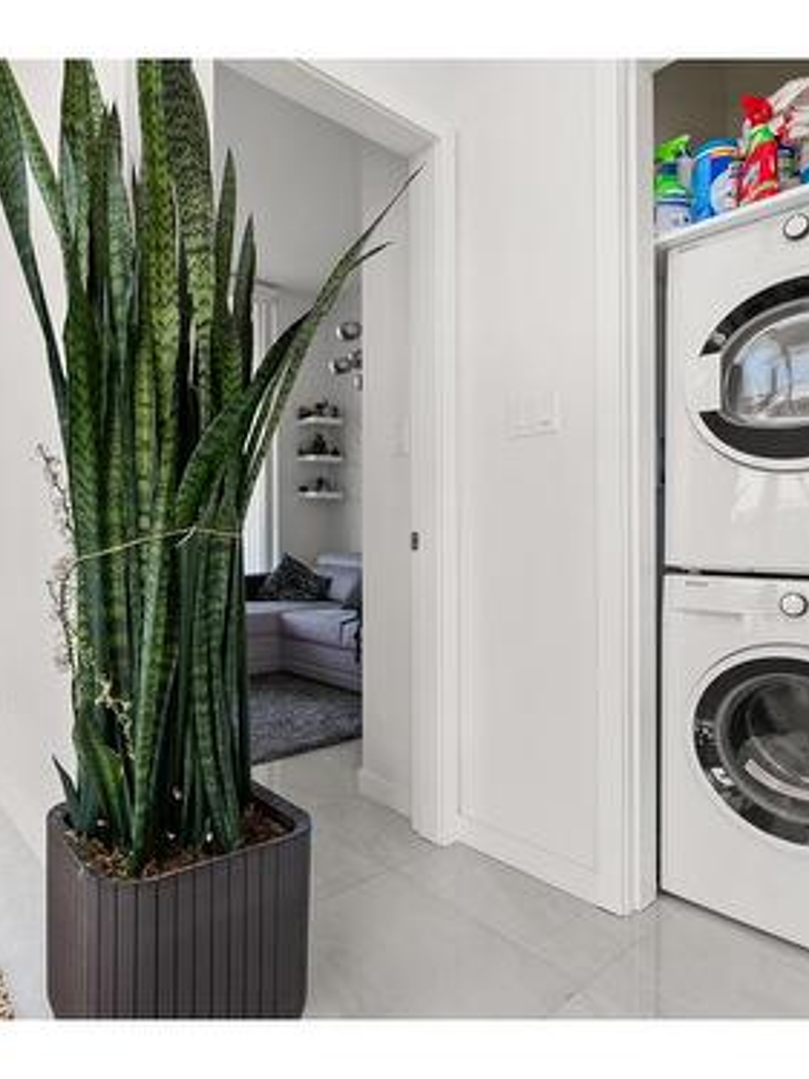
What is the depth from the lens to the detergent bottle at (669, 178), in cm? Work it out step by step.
Opposite edges: (673, 136), (669, 231)
Real span across the view ≈ 22.2 cm
Span in the image = √((673 - 669)² + (231 - 136)²) = 95 px
Focal length ≈ 690 px
Depth = focal length × real span / span in the image = 690 × 22.2 / 95 = 161.2 cm
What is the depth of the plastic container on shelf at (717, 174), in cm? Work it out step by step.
Opposite edges: (716, 138), (711, 217)
Real span across the view ≈ 17.9 cm
Span in the image = √((716 - 711)² + (217 - 138)²) = 79 px
Depth = focal length × real span / span in the image = 690 × 17.9 / 79 = 156.3 cm
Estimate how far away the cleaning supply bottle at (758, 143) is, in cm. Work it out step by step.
Opposite edges: (758, 96), (758, 200)
Real span across the view ≈ 22.6 cm
Span in the image = 200 - 96 = 104 px
Depth = focal length × real span / span in the image = 690 × 22.6 / 104 = 149.9 cm
